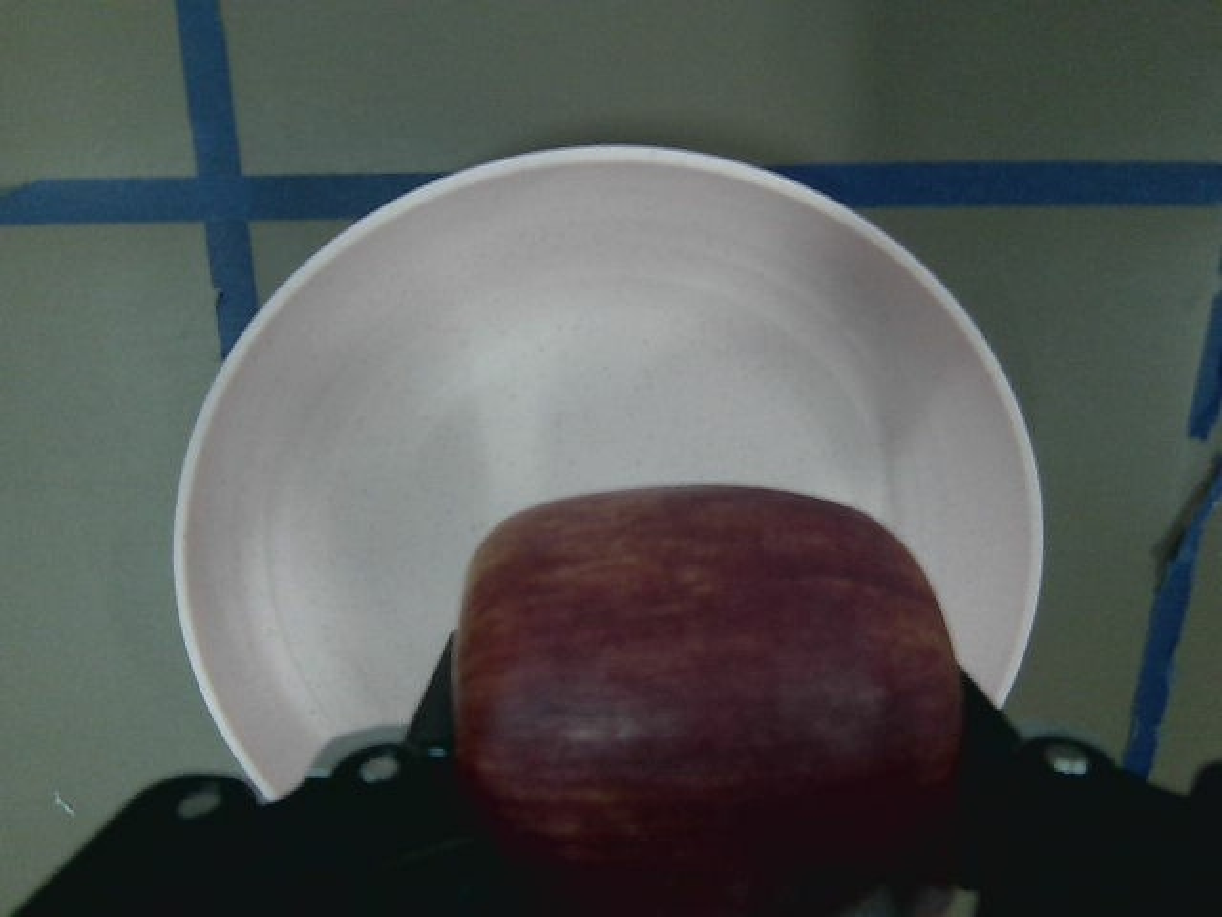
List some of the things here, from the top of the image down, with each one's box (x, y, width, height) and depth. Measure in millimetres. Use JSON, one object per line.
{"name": "blue tape", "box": [176, 0, 82, 355], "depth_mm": 202}
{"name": "white plate", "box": [176, 147, 867, 650], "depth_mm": 210}
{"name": "blue tape", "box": [0, 162, 1222, 63], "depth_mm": 207}
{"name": "blue tape", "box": [1123, 464, 99, 314], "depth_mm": 242}

